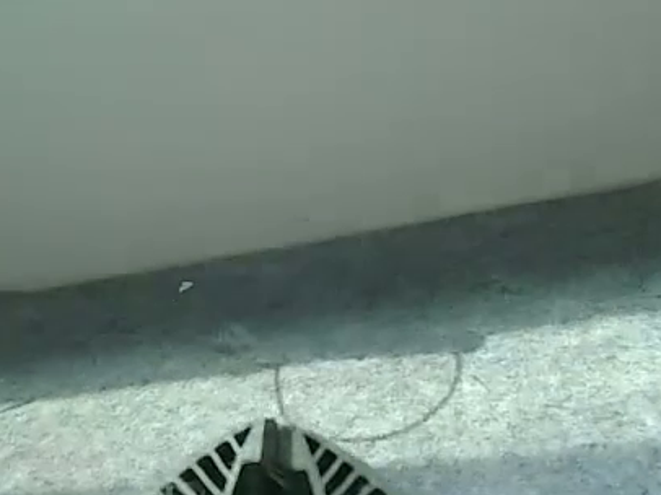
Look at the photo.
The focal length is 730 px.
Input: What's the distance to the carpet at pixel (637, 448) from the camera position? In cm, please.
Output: 29.1 cm
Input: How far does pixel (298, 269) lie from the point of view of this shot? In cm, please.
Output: 47.8 cm
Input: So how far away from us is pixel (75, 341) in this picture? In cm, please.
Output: 46.8 cm
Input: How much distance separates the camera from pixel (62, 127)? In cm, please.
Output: 46.4 cm
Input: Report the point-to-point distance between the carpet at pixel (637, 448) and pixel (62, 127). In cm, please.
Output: 37.1 cm
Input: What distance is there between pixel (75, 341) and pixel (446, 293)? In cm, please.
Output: 23.8 cm
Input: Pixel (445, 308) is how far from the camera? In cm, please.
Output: 40.3 cm
